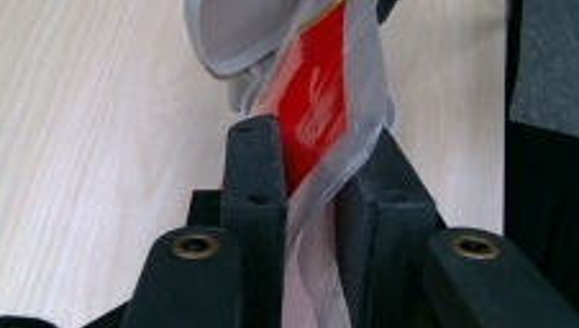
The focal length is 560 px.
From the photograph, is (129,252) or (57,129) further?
(57,129)

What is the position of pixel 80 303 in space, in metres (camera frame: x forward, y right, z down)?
(0.351, -0.135, 0.090)

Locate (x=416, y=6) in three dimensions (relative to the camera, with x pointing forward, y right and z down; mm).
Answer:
(459, 103, -129)

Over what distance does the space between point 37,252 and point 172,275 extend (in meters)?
0.337

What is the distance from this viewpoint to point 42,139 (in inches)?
15.81

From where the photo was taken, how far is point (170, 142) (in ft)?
1.320

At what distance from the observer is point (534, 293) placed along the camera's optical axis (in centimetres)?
6.7

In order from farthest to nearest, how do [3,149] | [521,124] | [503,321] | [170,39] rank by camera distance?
[521,124], [170,39], [3,149], [503,321]

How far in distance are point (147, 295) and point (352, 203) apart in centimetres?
3.9

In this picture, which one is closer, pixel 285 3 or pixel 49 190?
pixel 285 3

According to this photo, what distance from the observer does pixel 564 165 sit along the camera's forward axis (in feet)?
1.578

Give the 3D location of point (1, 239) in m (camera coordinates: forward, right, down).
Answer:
(0.368, -0.196, 0.051)

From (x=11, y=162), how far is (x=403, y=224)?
381 mm

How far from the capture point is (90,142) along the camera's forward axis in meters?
0.401

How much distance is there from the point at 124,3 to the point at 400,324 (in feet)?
1.419

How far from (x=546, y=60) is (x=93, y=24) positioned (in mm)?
1000

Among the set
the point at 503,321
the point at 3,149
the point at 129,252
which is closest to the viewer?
the point at 503,321

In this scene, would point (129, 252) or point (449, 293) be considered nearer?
point (449, 293)

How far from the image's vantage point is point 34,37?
0.442 metres

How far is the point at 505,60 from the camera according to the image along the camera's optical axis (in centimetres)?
43.6

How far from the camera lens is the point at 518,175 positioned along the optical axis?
1.563 ft

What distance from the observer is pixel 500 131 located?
0.409 metres
